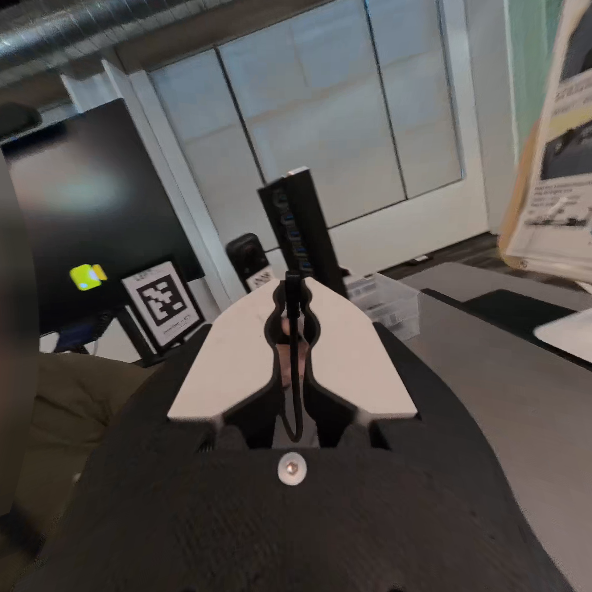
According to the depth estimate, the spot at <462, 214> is 304 cm from the camera.
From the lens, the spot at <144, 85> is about 242 cm away.
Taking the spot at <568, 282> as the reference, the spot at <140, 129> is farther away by 68 cm.
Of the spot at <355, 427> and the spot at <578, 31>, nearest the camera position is the spot at <355, 427>.
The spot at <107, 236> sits 138 cm from the camera.
